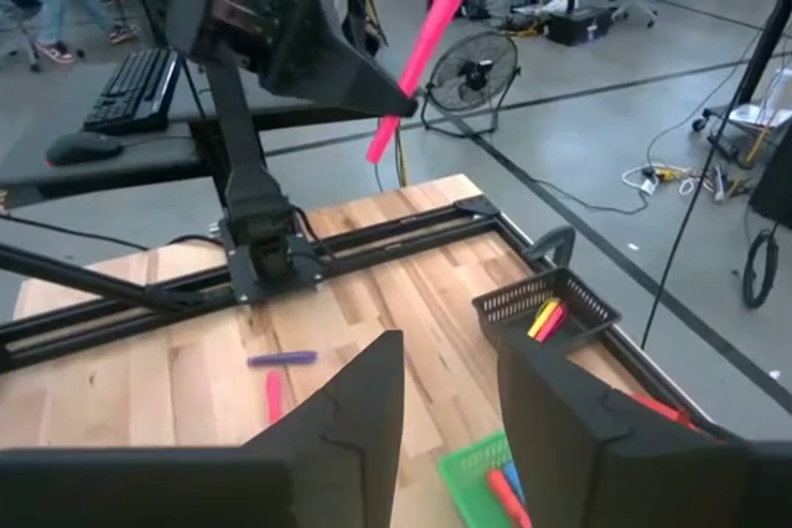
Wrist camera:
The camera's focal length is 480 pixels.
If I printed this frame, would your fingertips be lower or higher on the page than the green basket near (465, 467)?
Higher
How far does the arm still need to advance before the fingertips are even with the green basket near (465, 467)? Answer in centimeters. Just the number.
27.3
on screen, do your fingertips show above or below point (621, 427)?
Above
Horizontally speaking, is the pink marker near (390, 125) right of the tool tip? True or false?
False
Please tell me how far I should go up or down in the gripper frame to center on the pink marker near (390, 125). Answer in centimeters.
3.4 up
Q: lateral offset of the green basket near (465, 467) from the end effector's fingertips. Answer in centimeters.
4.6 right
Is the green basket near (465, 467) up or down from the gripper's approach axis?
down
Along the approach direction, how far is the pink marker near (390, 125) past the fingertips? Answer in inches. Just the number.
9.0
